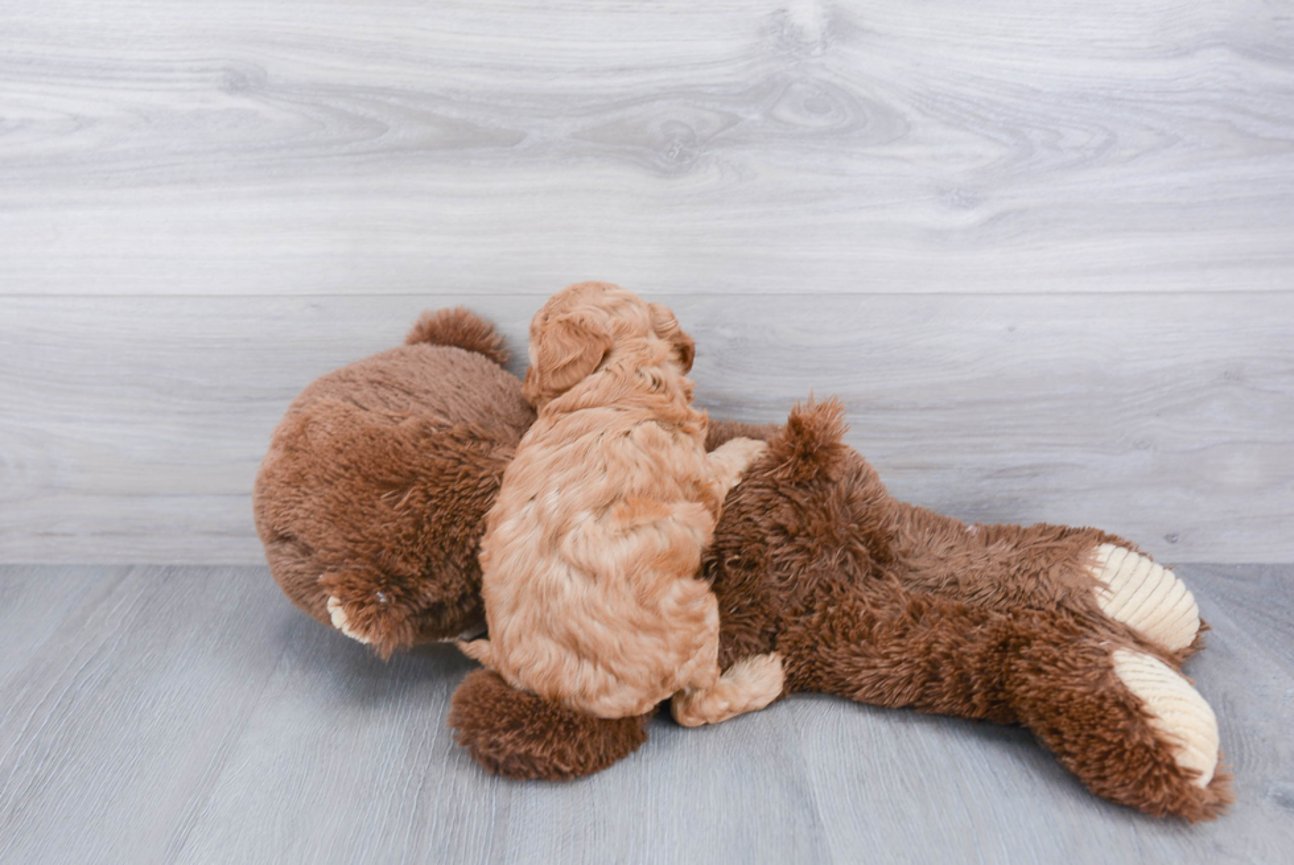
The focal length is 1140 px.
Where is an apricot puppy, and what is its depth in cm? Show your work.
Pixel: (614, 524)
Opposite edges: (598, 283), (626, 715)
Apparent size = √((626 − 598)² + (715 − 283)²) = 433 px
Real size ≈ 25.4 cm
Distance from the camera = focal length × real size / apparent size = 1140 × 25.4 / 433 = 66.9 cm
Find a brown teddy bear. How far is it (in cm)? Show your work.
Pixel: (770, 575)
Opposite edges: (262, 469), (1212, 713)
Apparent size = √((1212 − 262)² + (713 − 469)²) = 981 px
Real size ≈ 62.7 cm
Distance from the camera = focal length × real size / apparent size = 1140 × 62.7 / 981 = 72.9 cm
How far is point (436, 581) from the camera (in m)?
0.718
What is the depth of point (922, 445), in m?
0.868
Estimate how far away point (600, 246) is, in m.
0.819
